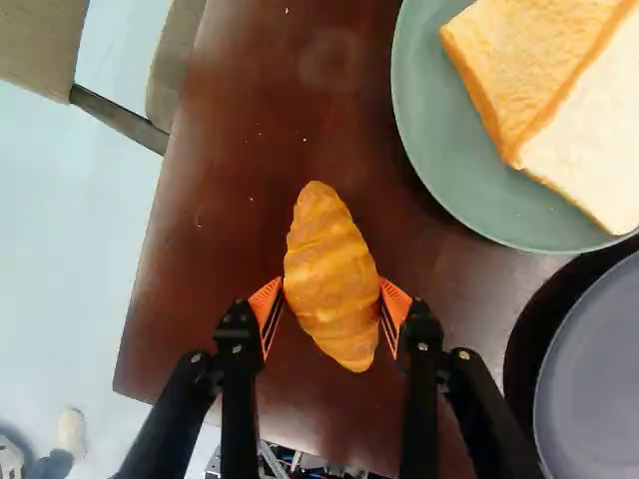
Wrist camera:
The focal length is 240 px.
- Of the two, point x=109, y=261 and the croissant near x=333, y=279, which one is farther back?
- Point x=109, y=261
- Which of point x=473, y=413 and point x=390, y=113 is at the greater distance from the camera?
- Point x=390, y=113
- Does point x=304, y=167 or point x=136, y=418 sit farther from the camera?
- Point x=136, y=418
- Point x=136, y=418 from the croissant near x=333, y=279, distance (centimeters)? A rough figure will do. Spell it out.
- One hundred forty-eight centimetres
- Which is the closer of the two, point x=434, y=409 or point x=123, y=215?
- Point x=434, y=409
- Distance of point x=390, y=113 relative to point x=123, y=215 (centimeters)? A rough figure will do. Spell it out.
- One hundred sixteen centimetres
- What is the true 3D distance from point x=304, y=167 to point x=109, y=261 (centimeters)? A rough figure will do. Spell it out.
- One hundred nineteen centimetres
